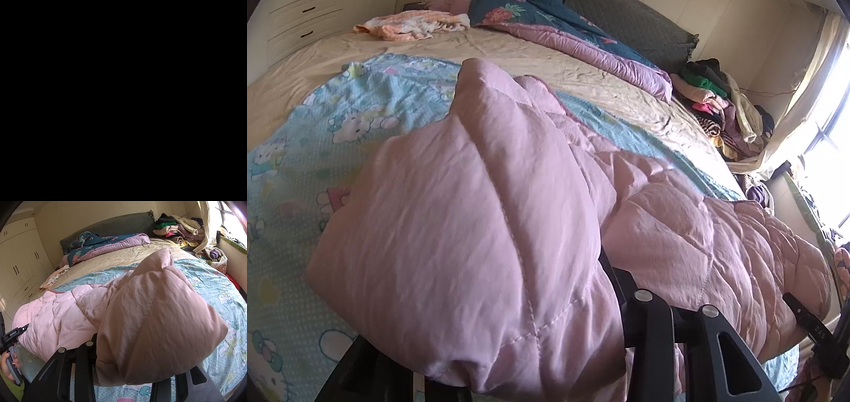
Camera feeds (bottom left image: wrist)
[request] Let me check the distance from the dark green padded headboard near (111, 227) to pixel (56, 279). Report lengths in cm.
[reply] roughly 142.6 centimeters
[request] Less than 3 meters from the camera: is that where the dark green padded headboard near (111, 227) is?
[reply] yes
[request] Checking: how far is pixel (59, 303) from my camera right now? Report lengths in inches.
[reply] roughly 8.1 inches
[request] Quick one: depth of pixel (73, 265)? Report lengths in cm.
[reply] roughly 125.1 centimeters
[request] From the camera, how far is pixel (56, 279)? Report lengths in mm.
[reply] roughly 974 millimeters
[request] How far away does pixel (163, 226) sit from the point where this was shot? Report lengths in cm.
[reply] roughly 107.1 centimeters
